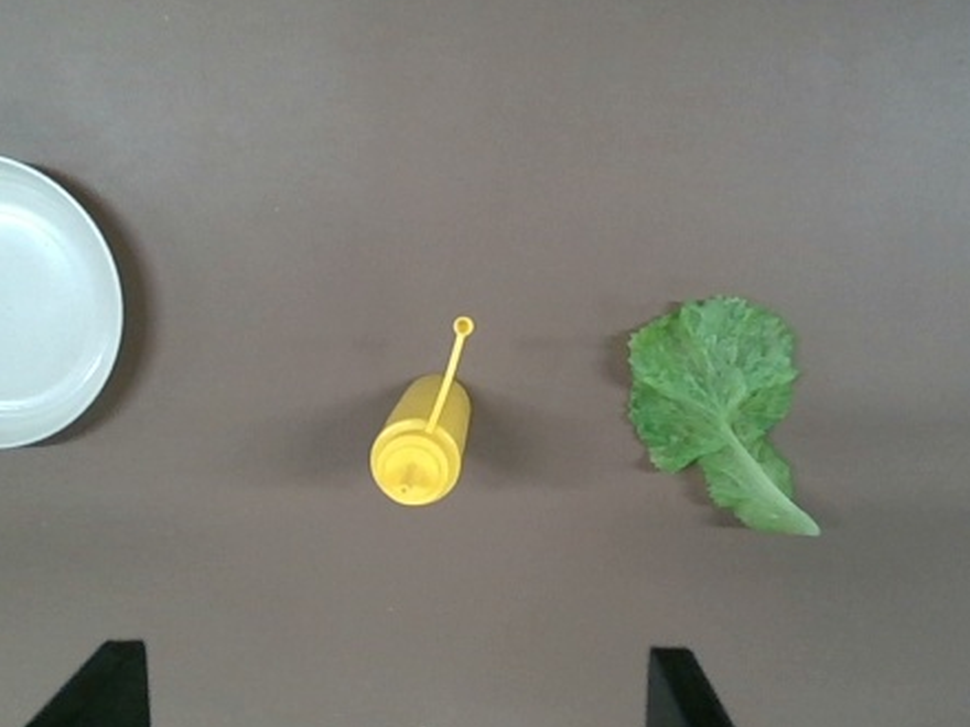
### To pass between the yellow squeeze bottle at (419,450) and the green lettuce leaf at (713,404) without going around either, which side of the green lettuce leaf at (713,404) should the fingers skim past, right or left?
left

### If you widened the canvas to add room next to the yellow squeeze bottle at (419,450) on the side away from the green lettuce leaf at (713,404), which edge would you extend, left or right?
left

